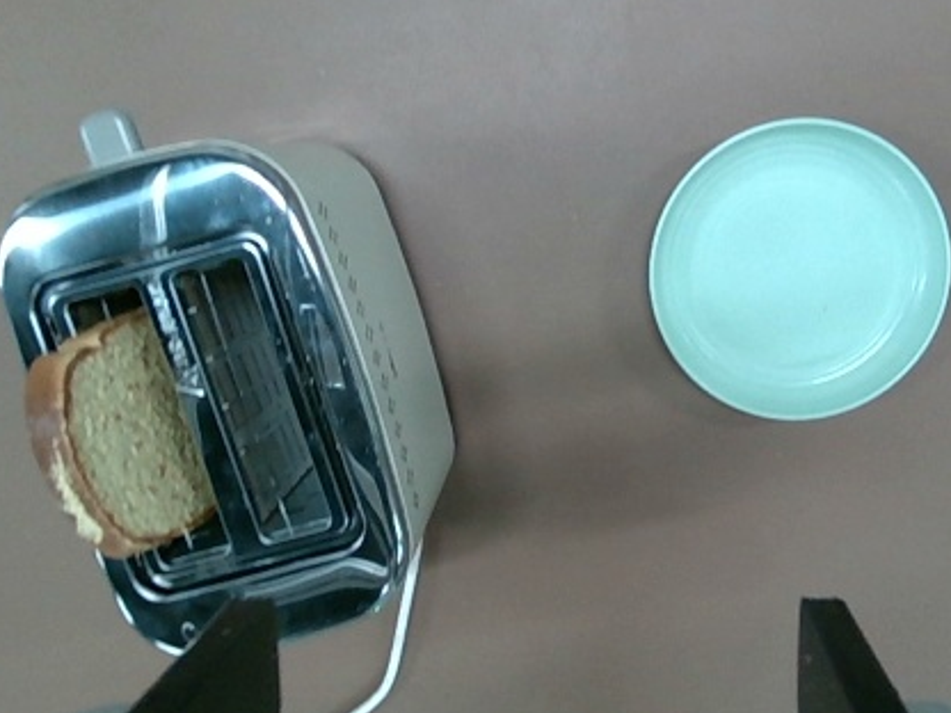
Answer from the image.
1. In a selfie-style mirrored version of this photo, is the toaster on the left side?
no
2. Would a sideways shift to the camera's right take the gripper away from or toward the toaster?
away from
